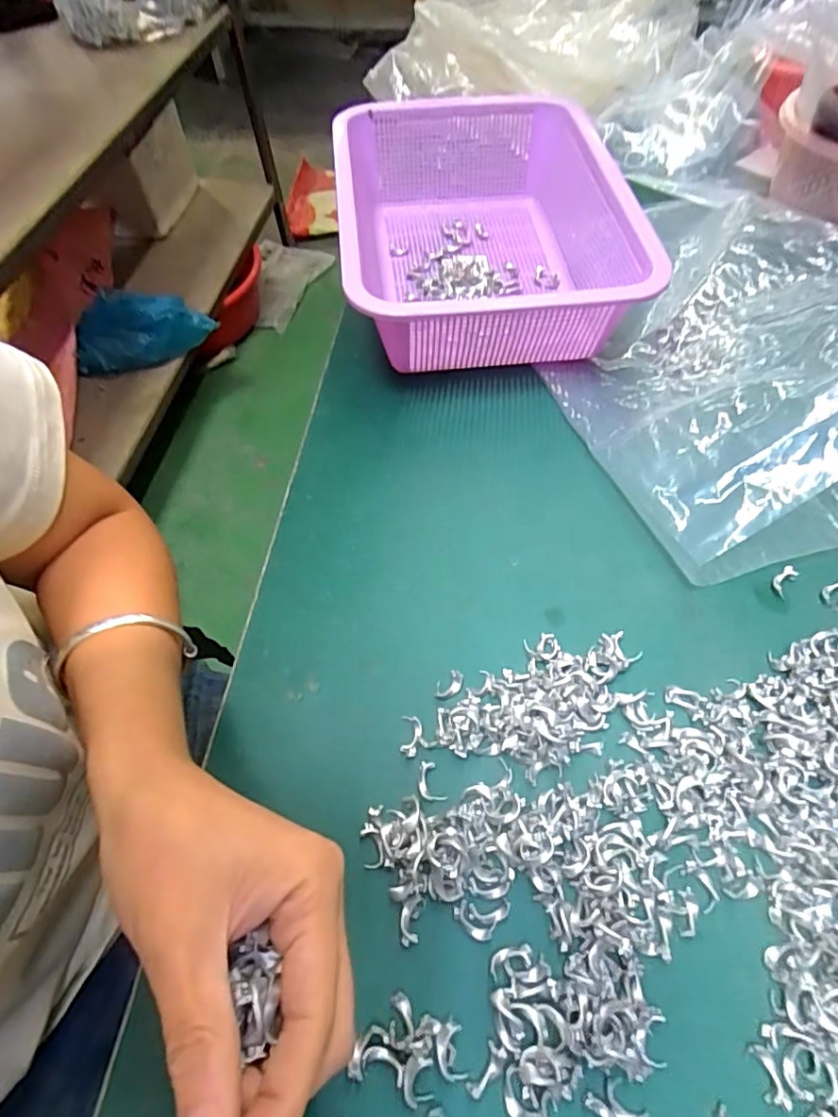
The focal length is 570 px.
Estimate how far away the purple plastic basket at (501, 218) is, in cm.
47.6
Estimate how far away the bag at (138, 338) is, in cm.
116.9
